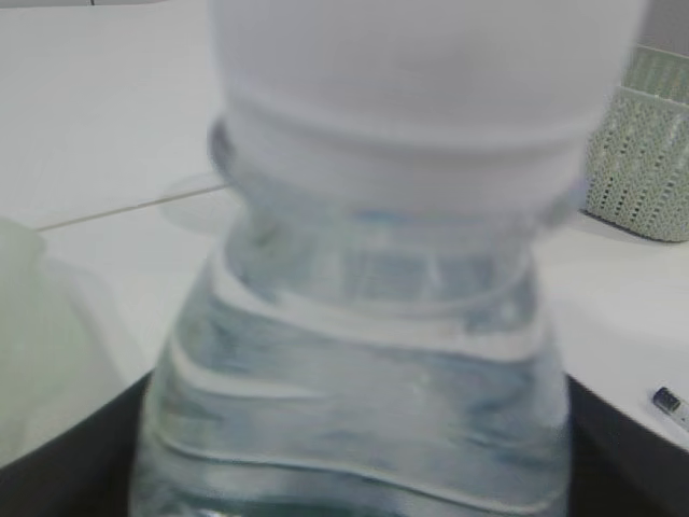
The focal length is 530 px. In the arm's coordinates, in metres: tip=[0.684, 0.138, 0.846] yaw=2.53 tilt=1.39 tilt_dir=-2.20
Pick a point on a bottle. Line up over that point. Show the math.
Bottle: pixel (407, 352)
Spot straight below the gripper: below the picture
Gap right in the picture: about 0.035 m
Gap up in the picture: about 0.096 m
Picture right, in the arm's axes = (cos(yaw), sin(yaw)) = (cos(2.53), sin(2.53)) = (-0.819, 0.574)
Picture up, in the arm's axes = (-sin(yaw), cos(yaw)) = (-0.574, -0.819)
Move = gap right * picture right + gap up * picture up = 0.035 * (-0.819, 0.574) + 0.096 * (-0.574, -0.819) = (-0.084, -0.059) m
Goal = tip + move = (0.684, 0.138) + (-0.084, -0.059) = (0.600, 0.079) m
Length of the move = sqrt((-0.084)^2 + (-0.059)^2) = 0.103 m
Lined up already (within 0.02 m)? 0.103 >= 0.02, so no
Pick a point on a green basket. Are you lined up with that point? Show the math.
Green basket: pixel (637, 164)
Spot straight below the gripper: below the picture
Gap right in the picture: about 0.186 m
Gap up in the picture: about 0.231 m
Picture right, in the arm's axes = (cos(yaw), sin(yaw)) = (cos(2.53), sin(2.53)) = (-0.819, 0.574)
Picture up, in the arm's axes = (-sin(yaw), cos(yaw)) = (-0.574, -0.819)
Move = gap right * picture right + gap up * picture up = 0.186 * (-0.819, 0.574) + 0.231 * (-0.574, -0.819) = (-0.285, -0.082) m
Goal = tip + move = (0.684, 0.138) + (-0.285, -0.082) = (0.399, 0.056) m
Length of the move = sqrt((-0.285)^2 + (-0.082)^2) = 0.297 m
Lined up (within 0.02 m)? 0.297 >= 0.02, so no
